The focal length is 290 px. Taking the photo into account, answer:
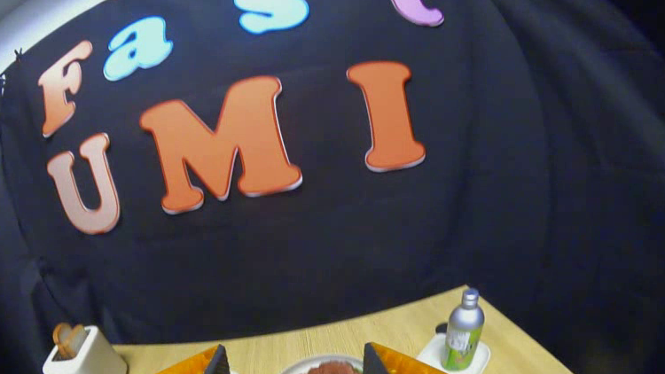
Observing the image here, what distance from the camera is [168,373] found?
0.280 feet

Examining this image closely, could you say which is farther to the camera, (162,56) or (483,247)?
(483,247)

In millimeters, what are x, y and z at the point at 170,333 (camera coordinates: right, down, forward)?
(-545, 560, 753)

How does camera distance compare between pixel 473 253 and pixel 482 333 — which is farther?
pixel 473 253

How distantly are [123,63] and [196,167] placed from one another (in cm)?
43.5

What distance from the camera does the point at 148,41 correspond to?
0.580 meters

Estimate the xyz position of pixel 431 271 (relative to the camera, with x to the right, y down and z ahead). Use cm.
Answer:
(28.9, 26.4, 76.4)

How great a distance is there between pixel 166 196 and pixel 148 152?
0.142 meters

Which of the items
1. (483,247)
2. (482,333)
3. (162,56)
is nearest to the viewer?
(482,333)

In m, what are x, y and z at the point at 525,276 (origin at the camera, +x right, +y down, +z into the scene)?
(0.685, 0.315, 0.801)

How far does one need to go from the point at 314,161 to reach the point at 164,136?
1.258 feet

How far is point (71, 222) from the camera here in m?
0.656

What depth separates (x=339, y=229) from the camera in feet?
2.334

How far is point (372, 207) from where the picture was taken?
70.8cm

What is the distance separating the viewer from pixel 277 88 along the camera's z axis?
25.06 inches

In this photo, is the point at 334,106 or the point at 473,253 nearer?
the point at 334,106

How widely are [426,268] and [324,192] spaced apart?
380 millimetres

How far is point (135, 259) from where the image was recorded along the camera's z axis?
0.692 metres

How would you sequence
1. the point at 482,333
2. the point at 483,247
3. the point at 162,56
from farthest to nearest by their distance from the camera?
the point at 483,247
the point at 162,56
the point at 482,333

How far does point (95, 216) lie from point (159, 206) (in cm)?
25.5

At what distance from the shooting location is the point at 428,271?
764mm

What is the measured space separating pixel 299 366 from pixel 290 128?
60.5cm

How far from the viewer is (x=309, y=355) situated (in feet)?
1.805
